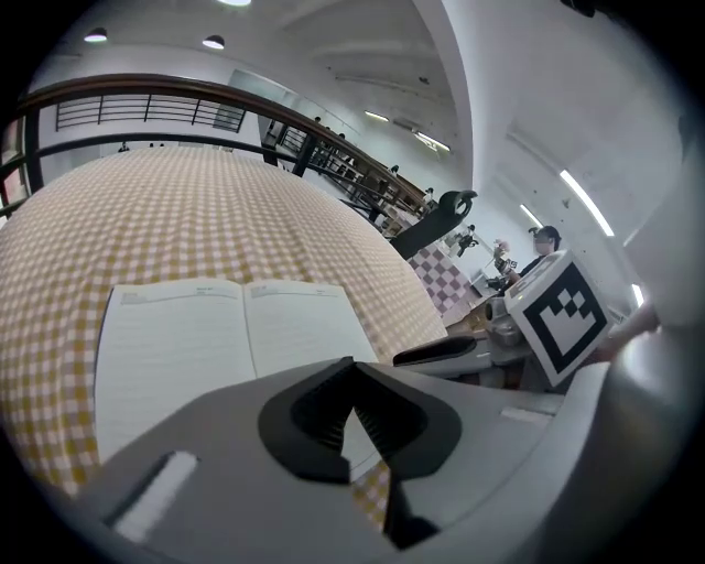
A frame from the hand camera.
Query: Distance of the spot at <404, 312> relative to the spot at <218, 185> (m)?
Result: 0.483 m.
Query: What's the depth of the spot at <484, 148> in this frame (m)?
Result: 2.296 m.
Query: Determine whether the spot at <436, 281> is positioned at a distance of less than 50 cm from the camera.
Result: No.
